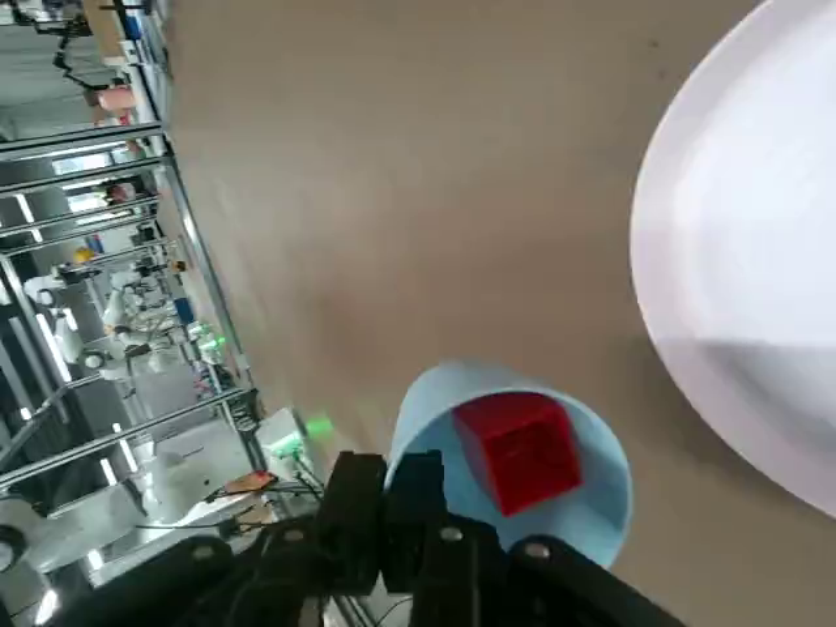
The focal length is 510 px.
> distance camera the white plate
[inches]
7.6 in.
